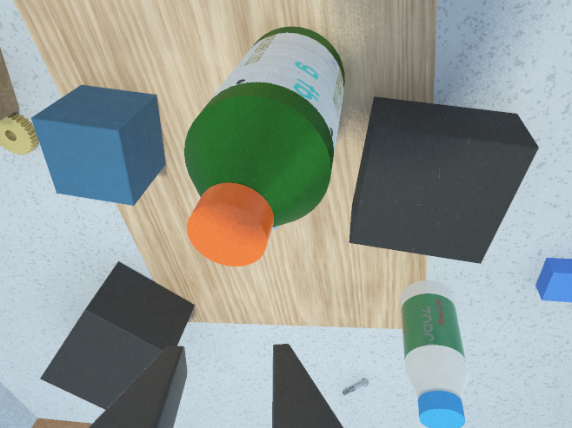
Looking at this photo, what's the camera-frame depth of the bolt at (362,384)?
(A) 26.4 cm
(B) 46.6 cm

(B) 46.6 cm

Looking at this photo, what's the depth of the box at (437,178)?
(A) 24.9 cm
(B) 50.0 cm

(A) 24.9 cm

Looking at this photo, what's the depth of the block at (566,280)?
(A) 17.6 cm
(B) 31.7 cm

(B) 31.7 cm

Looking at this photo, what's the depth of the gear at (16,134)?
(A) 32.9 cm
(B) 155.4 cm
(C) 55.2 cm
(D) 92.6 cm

(A) 32.9 cm

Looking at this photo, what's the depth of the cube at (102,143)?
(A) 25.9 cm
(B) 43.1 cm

(A) 25.9 cm

